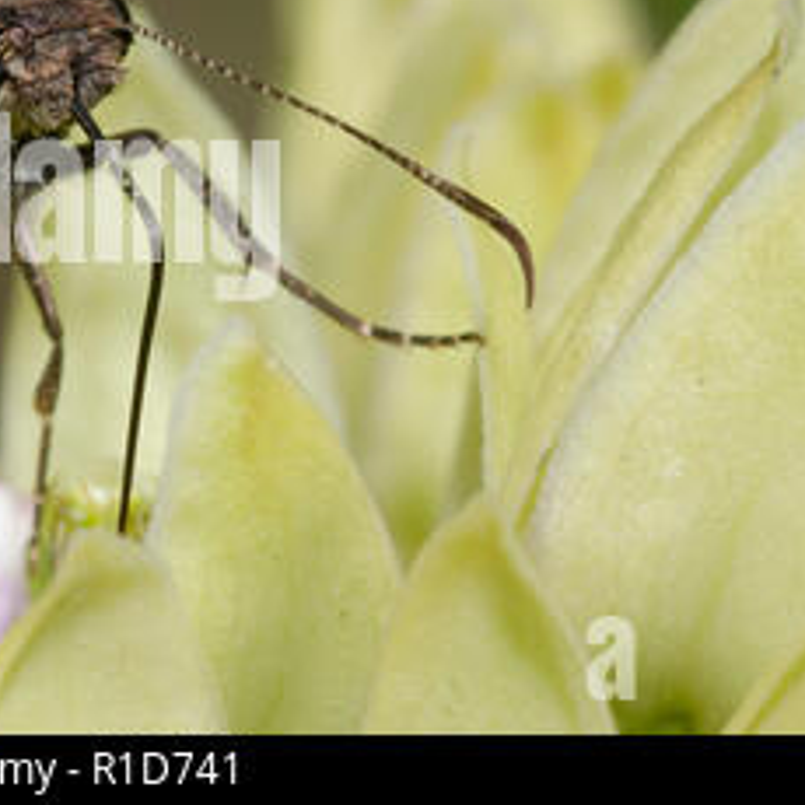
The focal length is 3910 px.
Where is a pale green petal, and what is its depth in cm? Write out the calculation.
Pixel: (642, 253)
Endpoints: (509, 505), (799, 5)
Apparent span = sqrt((799 - 509)^2 + (505 - 5)^2) = 578 px
Real span: about 1.1 cm
Depth = focal length * real span / apparent span = 3910 * 1.1 / 578 = 7.4 cm
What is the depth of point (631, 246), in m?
0.07
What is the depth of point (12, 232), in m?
0.08
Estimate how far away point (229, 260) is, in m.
0.08
